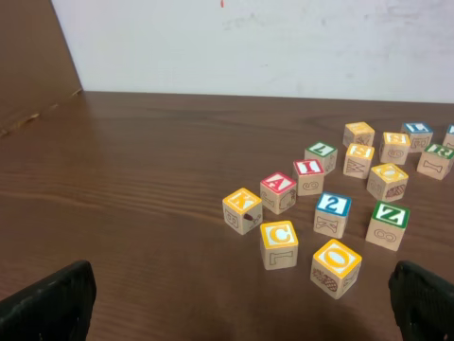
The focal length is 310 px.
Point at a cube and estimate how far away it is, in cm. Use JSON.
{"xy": [279, 192], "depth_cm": 32.2}
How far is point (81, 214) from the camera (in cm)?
35.7
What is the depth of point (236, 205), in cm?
30.8
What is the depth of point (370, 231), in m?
0.291
